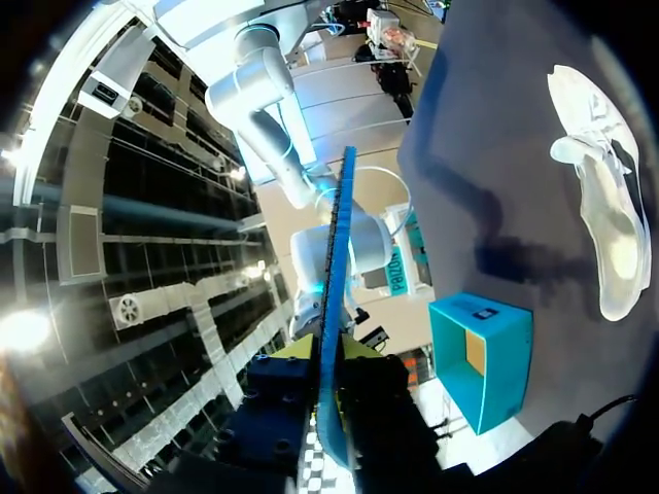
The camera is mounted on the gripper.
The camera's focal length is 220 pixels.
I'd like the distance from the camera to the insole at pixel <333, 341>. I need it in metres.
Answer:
Measured from the camera, the insole at pixel <333, 341> is 0.09 metres away.
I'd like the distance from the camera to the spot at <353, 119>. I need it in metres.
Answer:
Measured from the camera, the spot at <353, 119> is 2.07 metres away.
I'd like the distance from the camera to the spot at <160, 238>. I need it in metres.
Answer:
Measured from the camera, the spot at <160, 238> is 3.41 metres away.
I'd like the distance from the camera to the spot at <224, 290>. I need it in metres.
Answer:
Measured from the camera, the spot at <224, 290> is 4.87 metres away.
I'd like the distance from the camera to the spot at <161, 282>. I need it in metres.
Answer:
Measured from the camera, the spot at <161, 282> is 3.27 metres away.
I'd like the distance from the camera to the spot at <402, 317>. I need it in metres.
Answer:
Measured from the camera, the spot at <402, 317> is 2.44 metres away.
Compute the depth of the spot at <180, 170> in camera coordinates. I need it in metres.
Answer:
Relative to the camera, the spot at <180, 170> sits at a depth of 3.92 metres.
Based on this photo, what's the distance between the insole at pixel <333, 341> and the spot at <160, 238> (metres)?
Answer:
From the insole at pixel <333, 341> to the spot at <160, 238> it is 4.73 metres.
